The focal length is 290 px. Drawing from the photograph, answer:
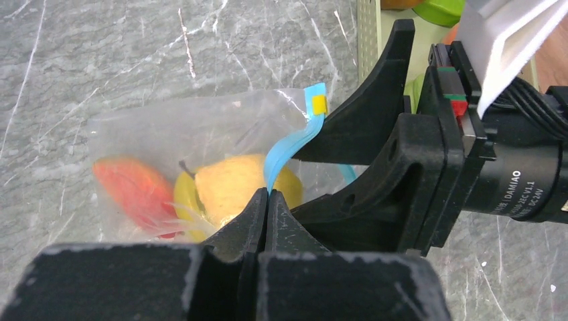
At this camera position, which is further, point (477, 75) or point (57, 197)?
point (57, 197)

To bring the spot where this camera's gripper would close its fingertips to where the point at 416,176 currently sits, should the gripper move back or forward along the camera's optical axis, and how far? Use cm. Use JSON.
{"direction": "back", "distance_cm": 5.4}

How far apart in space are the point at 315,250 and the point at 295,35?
393mm

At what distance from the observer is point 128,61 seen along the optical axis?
0.372 metres

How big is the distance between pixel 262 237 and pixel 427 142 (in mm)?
60

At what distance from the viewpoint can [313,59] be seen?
41.0cm

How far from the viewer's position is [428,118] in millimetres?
97

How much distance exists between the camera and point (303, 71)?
1.327ft

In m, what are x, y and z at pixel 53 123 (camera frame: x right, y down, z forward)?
(-0.278, -0.047, 0.346)

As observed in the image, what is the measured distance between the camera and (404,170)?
9.3 cm

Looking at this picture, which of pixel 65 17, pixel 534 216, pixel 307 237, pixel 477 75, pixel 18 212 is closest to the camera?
pixel 307 237

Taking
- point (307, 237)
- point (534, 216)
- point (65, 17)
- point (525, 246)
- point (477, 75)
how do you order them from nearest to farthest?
point (307, 237) → point (477, 75) → point (534, 216) → point (65, 17) → point (525, 246)

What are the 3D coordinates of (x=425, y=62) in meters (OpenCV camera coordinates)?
(0.215, -0.151, 0.432)

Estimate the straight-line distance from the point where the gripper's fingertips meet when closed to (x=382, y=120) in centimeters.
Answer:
9.4

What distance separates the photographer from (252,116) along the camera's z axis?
1.254 feet

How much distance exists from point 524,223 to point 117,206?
1.762ft

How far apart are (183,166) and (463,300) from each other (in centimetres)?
40.2

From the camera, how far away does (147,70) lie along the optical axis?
14.72 inches

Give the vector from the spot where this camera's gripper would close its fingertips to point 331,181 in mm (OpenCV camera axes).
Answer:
(69, 8, 232)

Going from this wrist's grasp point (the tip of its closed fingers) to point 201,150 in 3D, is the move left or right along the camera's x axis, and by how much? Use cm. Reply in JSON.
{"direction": "left", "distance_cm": 9.7}

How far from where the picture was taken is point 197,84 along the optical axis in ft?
1.245

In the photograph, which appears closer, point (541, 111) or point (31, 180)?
point (541, 111)

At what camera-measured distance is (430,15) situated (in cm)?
43.1

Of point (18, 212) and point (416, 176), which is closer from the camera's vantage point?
point (416, 176)

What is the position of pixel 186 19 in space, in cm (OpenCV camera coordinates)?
(-13.3, -19.7, 39.4)

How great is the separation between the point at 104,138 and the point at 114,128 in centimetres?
1.7

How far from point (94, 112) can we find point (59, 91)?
1.94 inches
